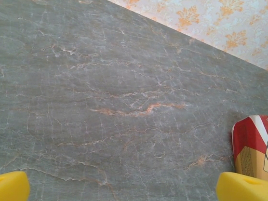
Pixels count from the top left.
Input: From the tips of the fingers, how far forward along the approach axis is the bottle label at (x=255, y=145)?
Options: 0.16 m | 0.35 m
Output: 0.16 m
Input: Camera view: the bottle label at (x=255, y=145) left or right of the gripper?
Options: right | left
Output: right
